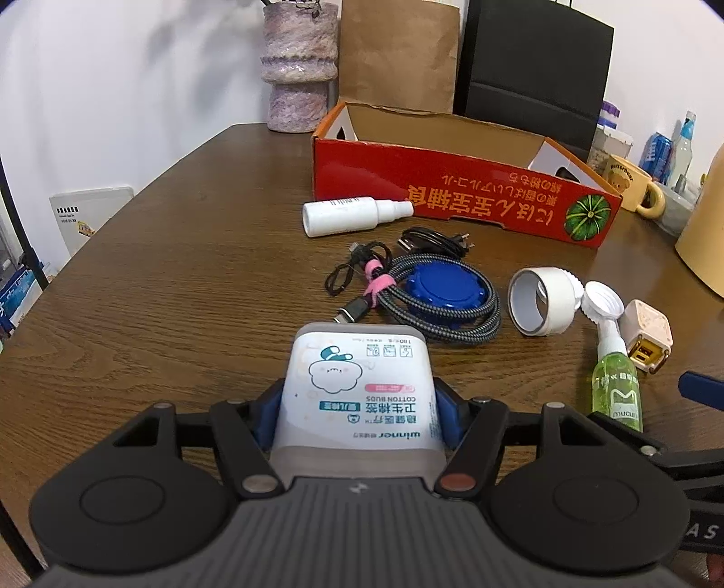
Which is more close to camera, the surface at [342, 341] or the surface at [522, 505]?
=> the surface at [522, 505]
Tell me which of the surface at [366, 278] and the surface at [612, 251] is more distant from the lens.
=> the surface at [612, 251]
Estimate how far from the lens the surface at [217, 339] is. Round it.
=> 19 centimeters
How far away does the surface at [171, 273] sit from the point where this was shot? Round it.
=> 24 centimeters
what is distance between the surface at [342, 341] and the surface at [129, 367]
Round it.
=> 14 centimeters
distance camera the surface at [129, 367]
Round it.
=> 17 centimeters
